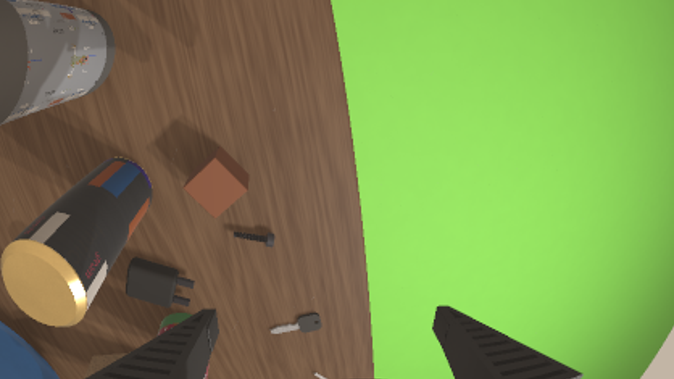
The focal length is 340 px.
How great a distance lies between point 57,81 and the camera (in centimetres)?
13.3

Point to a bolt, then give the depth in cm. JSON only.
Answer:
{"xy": [257, 237], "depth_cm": 26.6}

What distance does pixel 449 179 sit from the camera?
1112mm

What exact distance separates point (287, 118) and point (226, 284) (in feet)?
0.508

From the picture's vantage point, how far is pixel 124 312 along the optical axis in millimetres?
275

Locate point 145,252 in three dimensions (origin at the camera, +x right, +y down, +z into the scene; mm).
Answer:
(-162, 52, 258)

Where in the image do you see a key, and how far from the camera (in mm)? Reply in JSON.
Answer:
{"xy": [302, 324], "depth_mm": 315}

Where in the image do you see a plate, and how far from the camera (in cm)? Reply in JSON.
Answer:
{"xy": [0, 360], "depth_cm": 26.1}

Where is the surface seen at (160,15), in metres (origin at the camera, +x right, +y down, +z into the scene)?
(-0.118, -0.123, 0.195)

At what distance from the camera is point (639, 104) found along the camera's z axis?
3.908 ft

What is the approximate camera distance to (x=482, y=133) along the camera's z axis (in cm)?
107.3

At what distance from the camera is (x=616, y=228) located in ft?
4.793

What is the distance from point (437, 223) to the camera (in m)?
1.169

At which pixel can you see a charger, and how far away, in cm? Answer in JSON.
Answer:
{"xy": [155, 283], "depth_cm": 24.8}

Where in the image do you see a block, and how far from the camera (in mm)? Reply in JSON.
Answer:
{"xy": [216, 183], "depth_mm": 218}

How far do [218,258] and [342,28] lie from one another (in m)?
0.784

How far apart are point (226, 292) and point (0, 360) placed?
38.0 centimetres

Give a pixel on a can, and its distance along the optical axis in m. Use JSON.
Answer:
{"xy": [76, 242], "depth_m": 0.128}

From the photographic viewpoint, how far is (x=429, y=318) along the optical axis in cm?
135.4

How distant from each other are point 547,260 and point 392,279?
0.809 m
